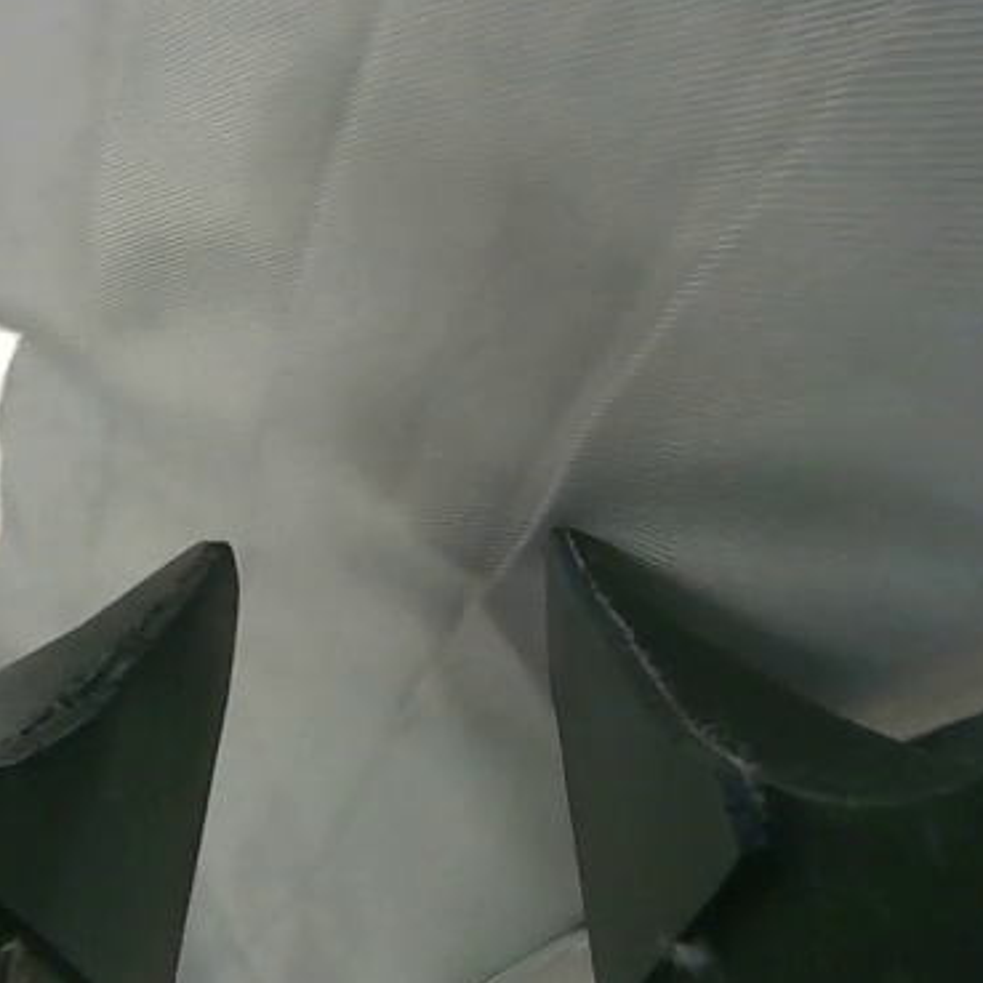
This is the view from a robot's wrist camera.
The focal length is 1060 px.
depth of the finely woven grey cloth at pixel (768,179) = 123 mm
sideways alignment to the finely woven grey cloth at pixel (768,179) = 45 mm right
